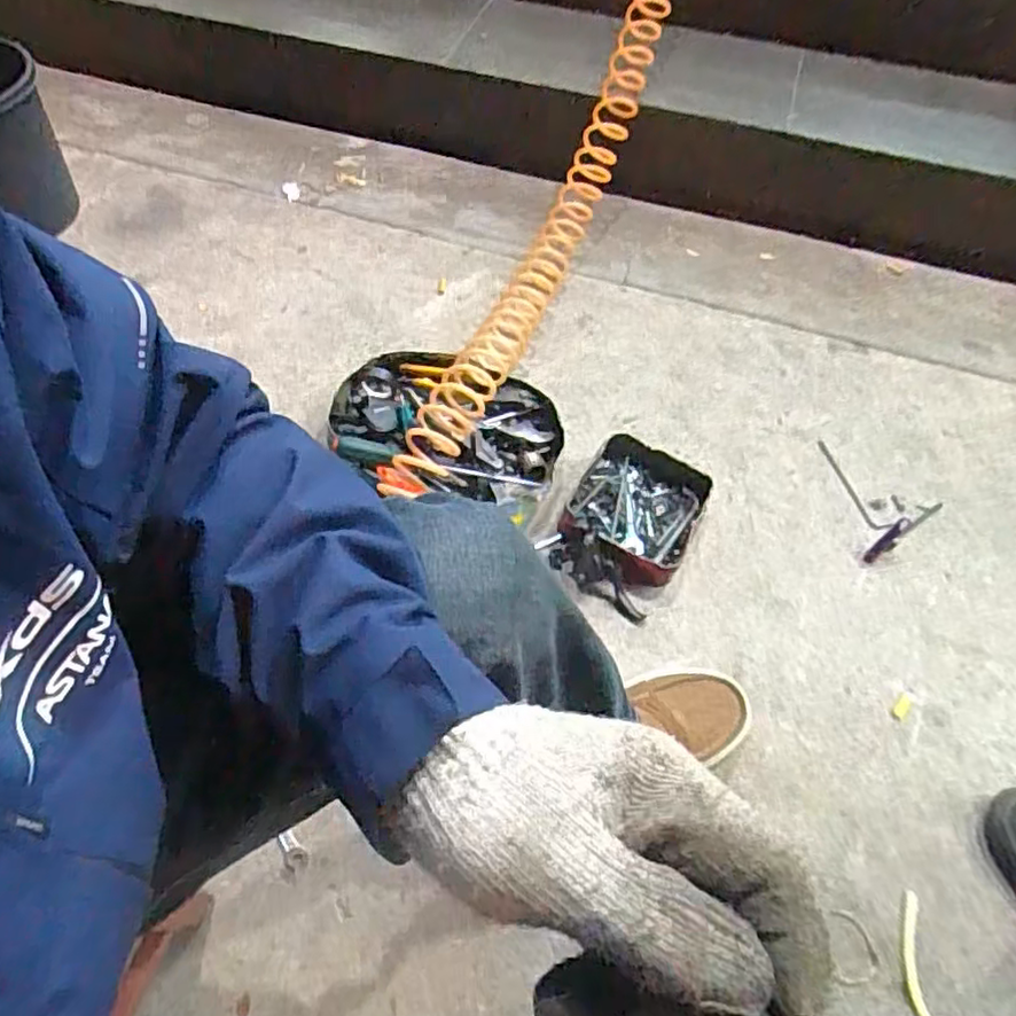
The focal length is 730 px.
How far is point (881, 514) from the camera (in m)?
0.938
